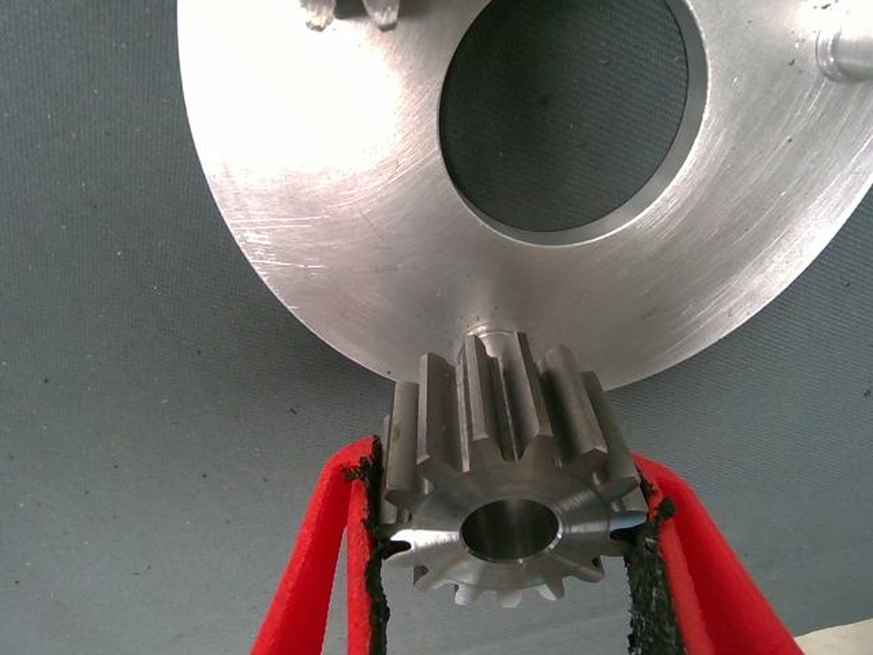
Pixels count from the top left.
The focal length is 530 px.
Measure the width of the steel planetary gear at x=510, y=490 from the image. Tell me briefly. The steel planetary gear at x=510, y=490 measures 1.4 in across.
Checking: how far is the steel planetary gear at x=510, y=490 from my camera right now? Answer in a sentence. From where the picture was taken, the steel planetary gear at x=510, y=490 is about 3.0 in away.
